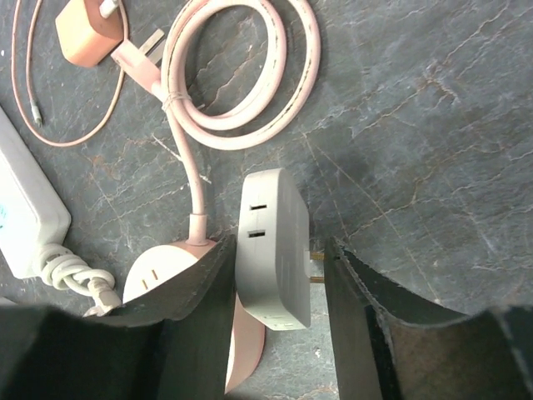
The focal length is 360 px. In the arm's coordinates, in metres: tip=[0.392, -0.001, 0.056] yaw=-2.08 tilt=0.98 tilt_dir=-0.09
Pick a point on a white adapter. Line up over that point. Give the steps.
White adapter: at (25, 212)
Where the gripper would land: (280, 241)
Offset right in the picture ≈ -0.283 m
Offset up in the picture ≈ 0.004 m
Picture right, in the arm's axes = (cos(yaw), sin(yaw)) = (cos(-2.08), sin(-2.08)) = (-0.487, -0.873)
Picture up, in the arm's axes = (-sin(yaw), cos(yaw)) = (0.873, -0.487)
Move = offset right × picture right + offset up × picture up = -0.283 × (-0.487, -0.873) + 0.004 × (0.873, -0.487) = (0.141, 0.245) m
Target = tip + move = (0.392, -0.001) + (0.141, 0.245) = (0.533, 0.244) m
Length of the move = √(0.141² + 0.245²) = 0.283 m
Lined up to begin with (within 0.02 m)? 0.283 ≥ 0.02, so no
